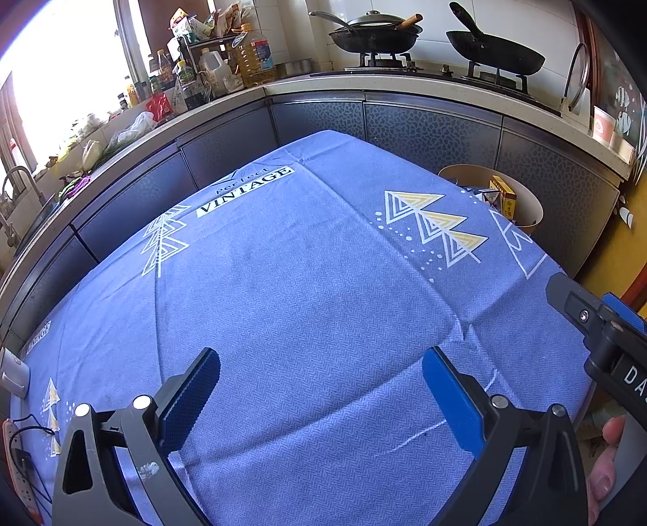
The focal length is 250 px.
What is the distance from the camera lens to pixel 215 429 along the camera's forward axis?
0.526 ft

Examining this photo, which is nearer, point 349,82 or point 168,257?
point 168,257

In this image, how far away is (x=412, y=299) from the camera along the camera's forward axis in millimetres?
207

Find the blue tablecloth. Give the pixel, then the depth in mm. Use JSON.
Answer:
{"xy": [303, 283], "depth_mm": 235}

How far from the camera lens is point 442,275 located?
21.6 centimetres

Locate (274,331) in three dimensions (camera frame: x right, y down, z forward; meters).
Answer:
(-0.039, 0.046, 0.209)

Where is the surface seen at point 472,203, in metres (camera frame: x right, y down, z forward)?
(0.193, -0.094, 0.259)

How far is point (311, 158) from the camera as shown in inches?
15.69

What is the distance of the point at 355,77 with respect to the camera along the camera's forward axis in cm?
50.2

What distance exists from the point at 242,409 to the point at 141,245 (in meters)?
0.343

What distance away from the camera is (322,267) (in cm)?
24.4

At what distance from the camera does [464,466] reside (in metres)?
0.116

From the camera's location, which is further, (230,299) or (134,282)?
(134,282)

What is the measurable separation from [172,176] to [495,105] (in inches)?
34.53

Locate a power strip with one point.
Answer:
(15, 457)

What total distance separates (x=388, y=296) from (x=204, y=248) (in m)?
0.235

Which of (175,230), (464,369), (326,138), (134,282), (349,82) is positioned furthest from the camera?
(349,82)

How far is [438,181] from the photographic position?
295 mm

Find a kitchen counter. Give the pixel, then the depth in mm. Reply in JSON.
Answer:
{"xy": [404, 87], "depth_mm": 451}

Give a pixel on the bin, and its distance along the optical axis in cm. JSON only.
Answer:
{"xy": [525, 202], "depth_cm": 34.4}

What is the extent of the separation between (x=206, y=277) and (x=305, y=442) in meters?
0.202
